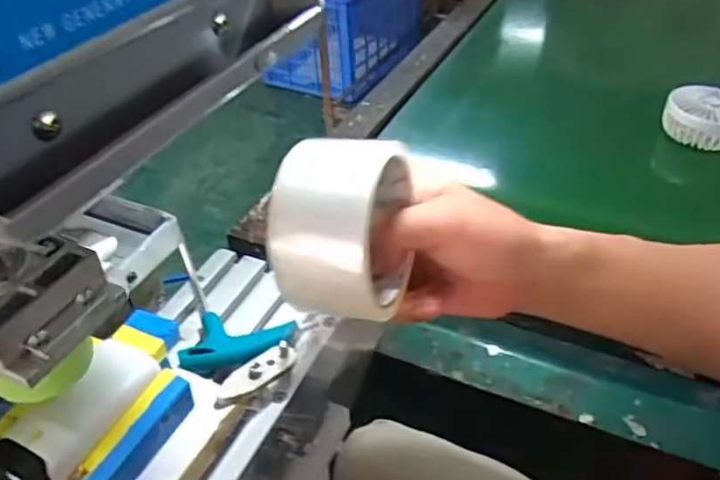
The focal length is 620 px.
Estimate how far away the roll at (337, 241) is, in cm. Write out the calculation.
Opposite edges: (339, 139), (339, 316)
Actual size ≈ 9.5 cm
Size in pixels = 316 - 139 = 177 px
Distance from the camera = focal length × actual size / size in pixels = 620 × 9.5 / 177 = 33.3 cm
